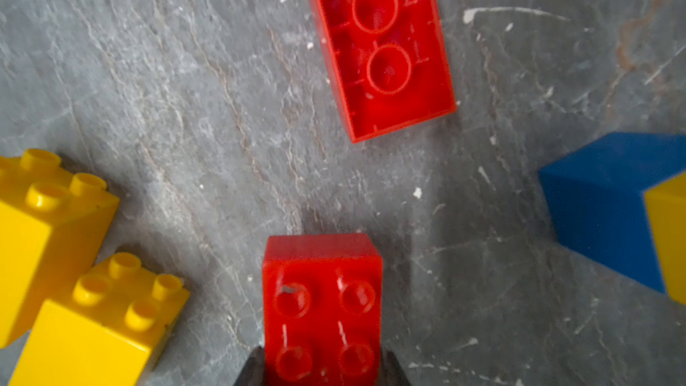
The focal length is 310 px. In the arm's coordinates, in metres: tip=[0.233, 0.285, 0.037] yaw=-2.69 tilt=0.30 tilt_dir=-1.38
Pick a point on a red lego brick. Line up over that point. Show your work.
Red lego brick: at (322, 292)
Going straight down, the gripper lands at: (329, 363)
Gap right in the image ≈ -0.003 m
Gap up in the image ≈ 0.028 m
Image right, in the arm's axes = (cos(yaw), sin(yaw)) = (cos(-2.69), sin(-2.69)) = (-0.900, -0.436)
Image up, in the arm's axes = (-sin(yaw), cos(yaw)) = (0.436, -0.900)
Move = gap right · image right + gap up · image up = -0.003 · (-0.900, -0.436) + 0.028 · (0.436, -0.900) = (0.015, -0.024) m
Goal = tip + move = (0.233, 0.285) + (0.015, -0.024) = (0.248, 0.261) m
Distance to move = √(0.015² + (-0.024)²) = 0.028 m
Lined up to begin with (within 0.02 m)? 0.028 ≥ 0.02, so no
